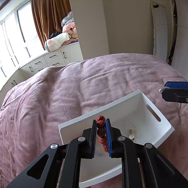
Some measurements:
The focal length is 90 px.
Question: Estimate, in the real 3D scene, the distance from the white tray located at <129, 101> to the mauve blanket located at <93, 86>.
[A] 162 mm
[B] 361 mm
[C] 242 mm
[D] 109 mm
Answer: C

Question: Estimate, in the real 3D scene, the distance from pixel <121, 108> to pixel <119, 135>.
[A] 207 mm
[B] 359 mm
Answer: A

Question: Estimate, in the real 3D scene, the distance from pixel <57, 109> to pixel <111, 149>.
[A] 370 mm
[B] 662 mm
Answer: A

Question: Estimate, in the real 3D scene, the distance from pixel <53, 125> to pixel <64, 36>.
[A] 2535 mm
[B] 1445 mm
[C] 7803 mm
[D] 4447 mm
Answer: B

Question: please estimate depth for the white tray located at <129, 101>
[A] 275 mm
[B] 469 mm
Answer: A

